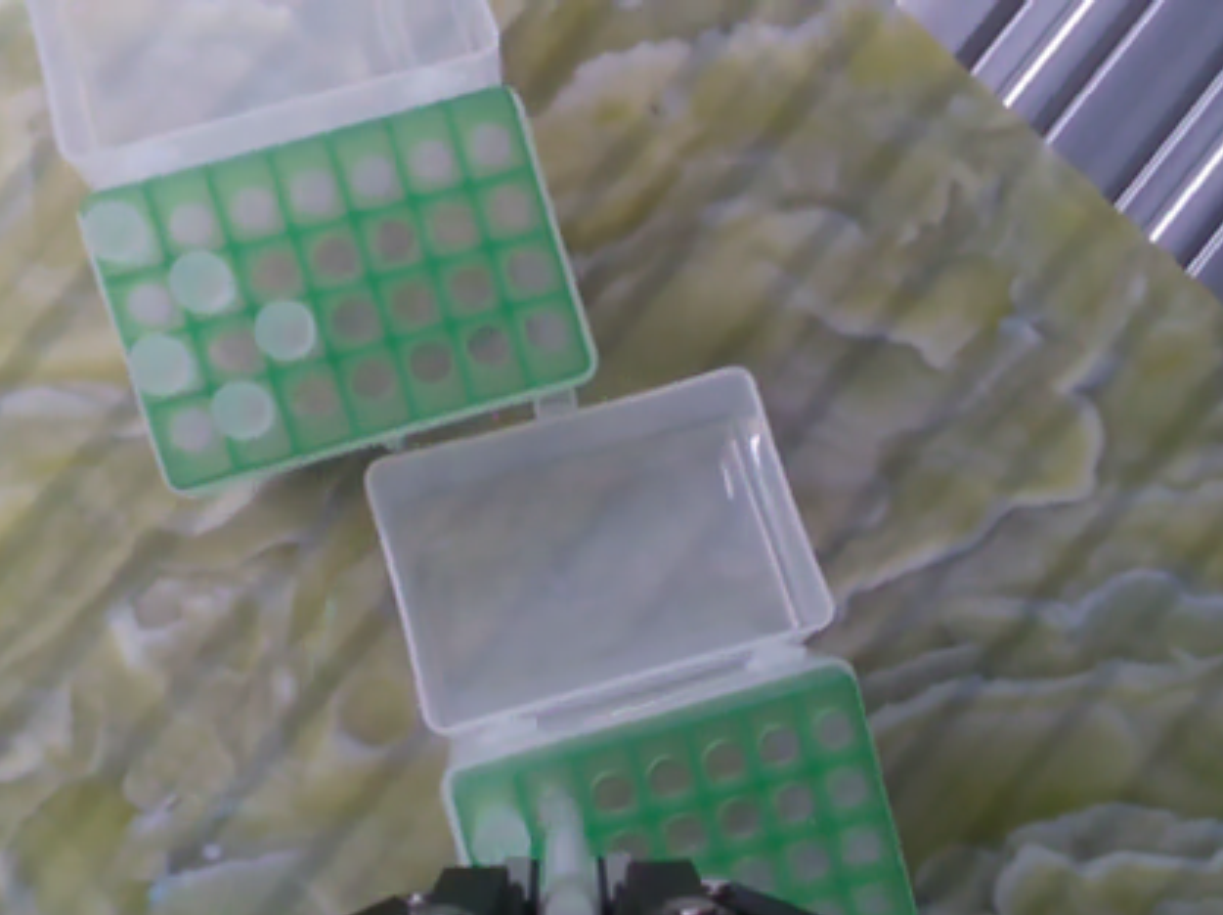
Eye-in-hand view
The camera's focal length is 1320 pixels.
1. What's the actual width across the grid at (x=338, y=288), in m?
0.083
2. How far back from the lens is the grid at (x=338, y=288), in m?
0.362
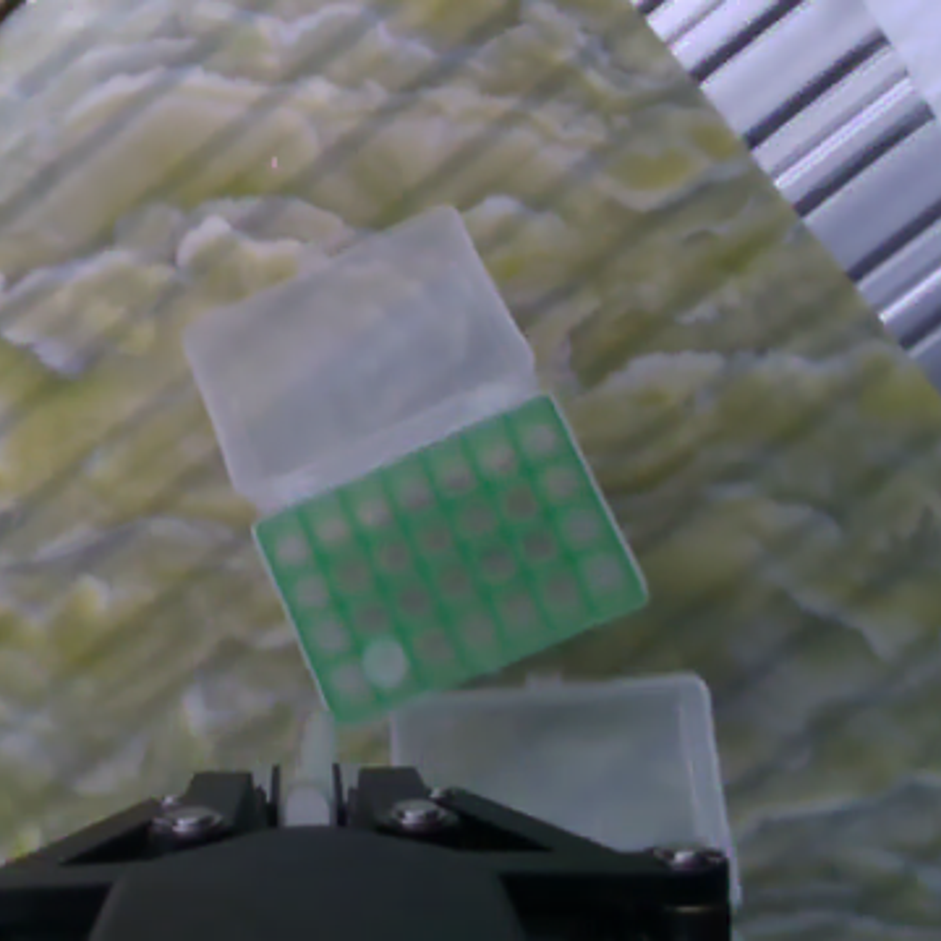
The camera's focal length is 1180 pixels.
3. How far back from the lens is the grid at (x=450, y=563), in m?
0.435
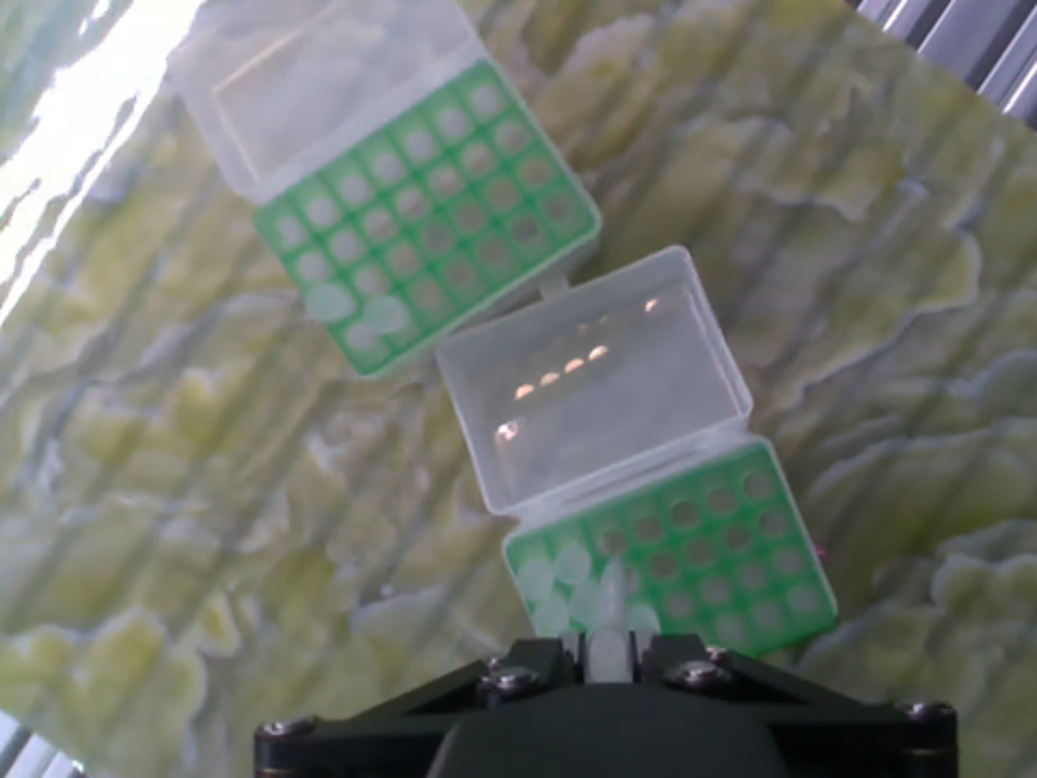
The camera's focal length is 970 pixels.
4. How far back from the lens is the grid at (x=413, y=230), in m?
0.408
